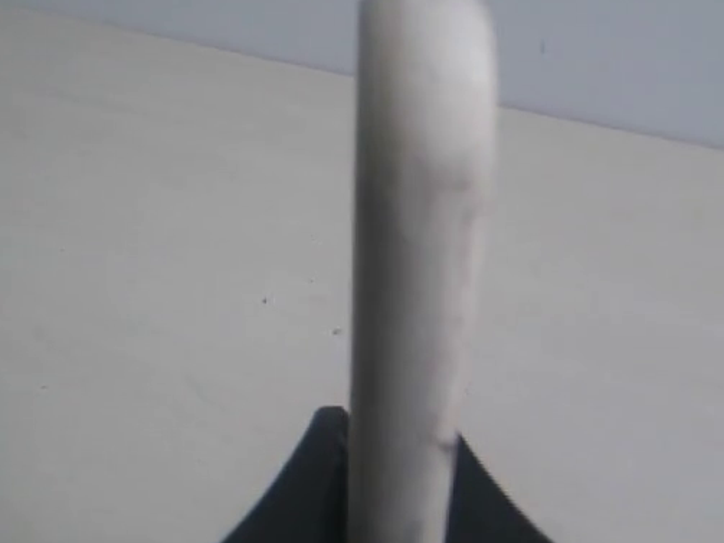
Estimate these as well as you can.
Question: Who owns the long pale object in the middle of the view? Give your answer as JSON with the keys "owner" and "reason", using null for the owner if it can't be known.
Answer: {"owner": null, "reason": "The photo doesn't show who owns it."}

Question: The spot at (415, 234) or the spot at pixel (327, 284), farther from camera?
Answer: Looks like the spot at pixel (327, 284).

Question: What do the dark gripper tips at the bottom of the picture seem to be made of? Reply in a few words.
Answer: Possibly rubber or plastic.

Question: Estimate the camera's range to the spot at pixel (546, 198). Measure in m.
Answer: The camera is 0.410 meters from the spot at pixel (546, 198).

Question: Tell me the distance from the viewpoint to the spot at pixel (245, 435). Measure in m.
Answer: 0.276 meters, roughly.

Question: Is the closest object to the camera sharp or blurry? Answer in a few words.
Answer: It's blurry.

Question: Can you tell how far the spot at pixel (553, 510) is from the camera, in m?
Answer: Roughly 0.263 meters.

